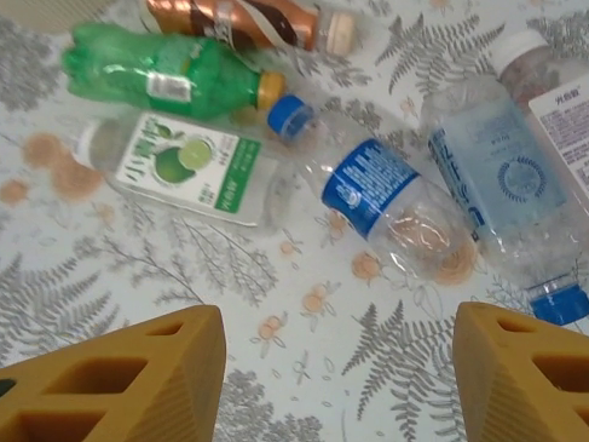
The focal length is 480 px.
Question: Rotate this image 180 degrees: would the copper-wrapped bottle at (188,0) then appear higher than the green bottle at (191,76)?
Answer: no

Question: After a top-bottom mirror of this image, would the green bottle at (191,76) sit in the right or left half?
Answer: left

